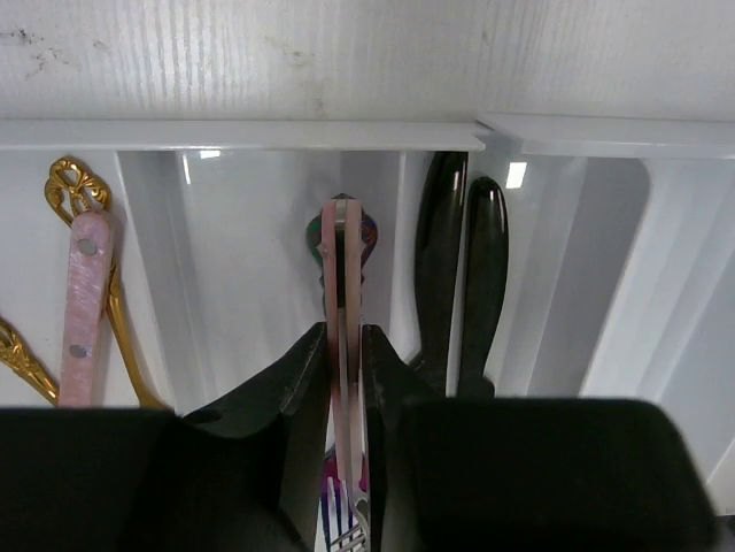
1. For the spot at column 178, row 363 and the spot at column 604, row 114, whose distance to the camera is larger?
The spot at column 178, row 363
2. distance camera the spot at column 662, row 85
16.3 cm
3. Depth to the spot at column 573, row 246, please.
18.9 cm
